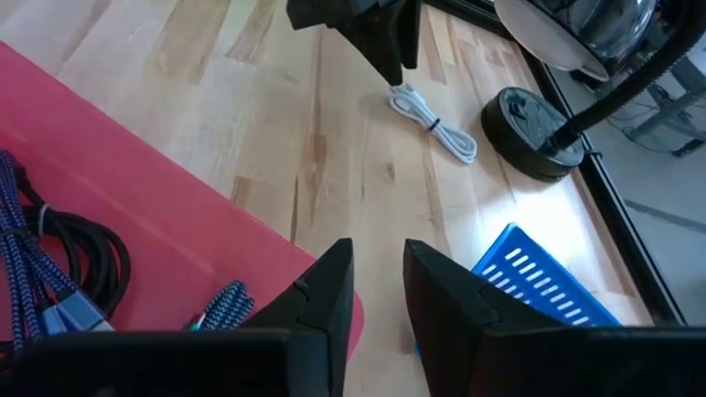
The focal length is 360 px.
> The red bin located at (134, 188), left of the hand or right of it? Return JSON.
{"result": "left"}
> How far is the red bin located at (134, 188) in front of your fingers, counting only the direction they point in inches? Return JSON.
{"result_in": 3.6}
